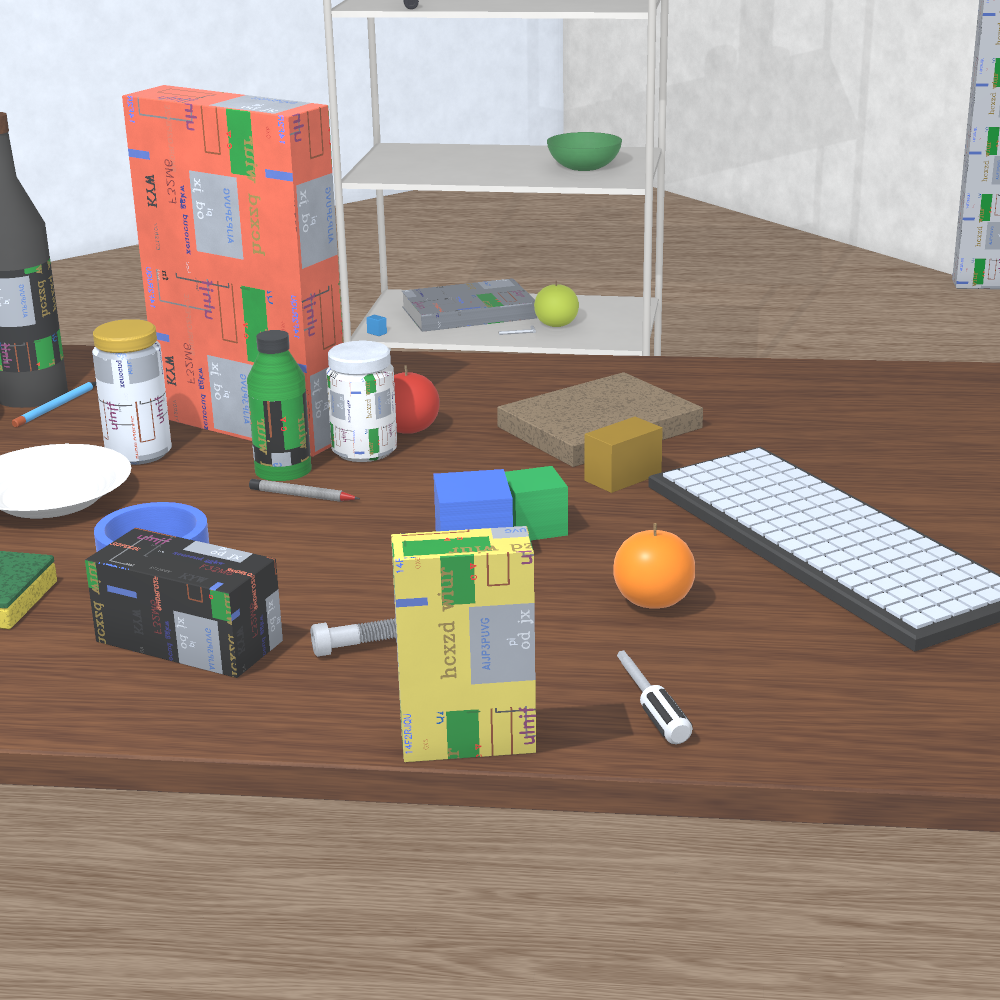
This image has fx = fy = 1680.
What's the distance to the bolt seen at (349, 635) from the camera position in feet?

Looks like 4.2 feet.

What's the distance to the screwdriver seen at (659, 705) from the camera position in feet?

Looks like 3.9 feet.

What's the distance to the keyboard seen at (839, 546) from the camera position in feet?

Looks like 4.6 feet.

